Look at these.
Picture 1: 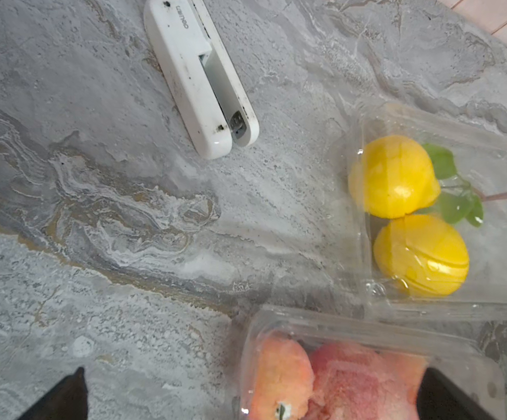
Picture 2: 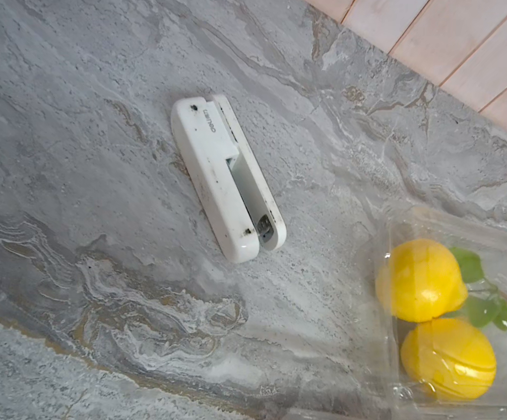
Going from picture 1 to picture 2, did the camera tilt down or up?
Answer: up
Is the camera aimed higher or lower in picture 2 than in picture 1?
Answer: higher
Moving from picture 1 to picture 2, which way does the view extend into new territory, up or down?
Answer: up
